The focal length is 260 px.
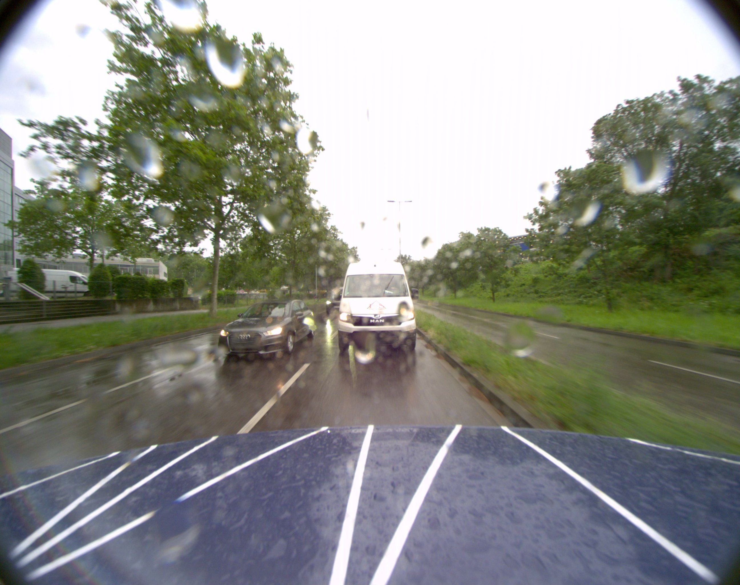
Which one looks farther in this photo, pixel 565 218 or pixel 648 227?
pixel 648 227

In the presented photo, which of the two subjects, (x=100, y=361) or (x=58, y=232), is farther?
(x=58, y=232)

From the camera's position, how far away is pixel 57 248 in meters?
26.0

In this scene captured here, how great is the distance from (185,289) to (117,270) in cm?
518

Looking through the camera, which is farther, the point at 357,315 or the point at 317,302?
the point at 317,302

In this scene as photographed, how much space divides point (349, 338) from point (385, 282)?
10.4 ft

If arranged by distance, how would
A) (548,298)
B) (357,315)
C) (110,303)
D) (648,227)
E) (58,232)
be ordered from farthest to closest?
(58,232) > (548,298) > (110,303) > (648,227) > (357,315)

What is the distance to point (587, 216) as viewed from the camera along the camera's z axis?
45.2 ft

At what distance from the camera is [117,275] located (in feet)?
71.6

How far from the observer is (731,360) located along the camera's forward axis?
6923 millimetres

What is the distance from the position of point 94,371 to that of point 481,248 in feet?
103

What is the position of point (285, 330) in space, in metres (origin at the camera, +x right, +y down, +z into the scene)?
(-2.15, 0.89, 6.52)

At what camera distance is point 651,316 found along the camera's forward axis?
13.3 m

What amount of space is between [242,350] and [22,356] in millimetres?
4824

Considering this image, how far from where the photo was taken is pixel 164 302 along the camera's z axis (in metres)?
22.6

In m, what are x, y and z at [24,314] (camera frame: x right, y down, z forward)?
(-18.66, 1.02, 13.97)

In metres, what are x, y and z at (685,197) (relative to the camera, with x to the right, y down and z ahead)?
(19.03, -5.90, 15.77)

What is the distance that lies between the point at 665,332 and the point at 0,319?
95.2ft

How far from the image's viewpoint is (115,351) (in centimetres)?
759

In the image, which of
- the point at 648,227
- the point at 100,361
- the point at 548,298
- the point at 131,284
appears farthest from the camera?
the point at 548,298

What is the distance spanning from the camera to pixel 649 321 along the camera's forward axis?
1226cm

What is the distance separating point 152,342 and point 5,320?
38.1ft

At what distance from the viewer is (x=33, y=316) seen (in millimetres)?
14061
